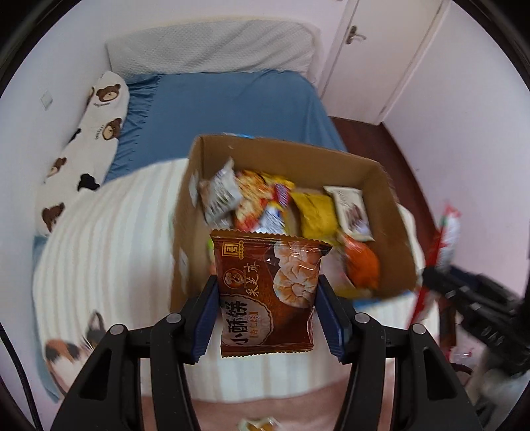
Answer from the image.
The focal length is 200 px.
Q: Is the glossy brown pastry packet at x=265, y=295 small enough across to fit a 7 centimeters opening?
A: yes
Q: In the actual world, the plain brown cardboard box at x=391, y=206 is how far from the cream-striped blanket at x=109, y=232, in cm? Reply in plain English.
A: It's about 50.2 centimeters.
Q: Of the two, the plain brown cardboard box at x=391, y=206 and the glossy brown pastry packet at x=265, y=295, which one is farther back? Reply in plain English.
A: It would be the plain brown cardboard box.
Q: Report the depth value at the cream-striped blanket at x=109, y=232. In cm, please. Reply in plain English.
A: It's about 27.4 centimeters away.
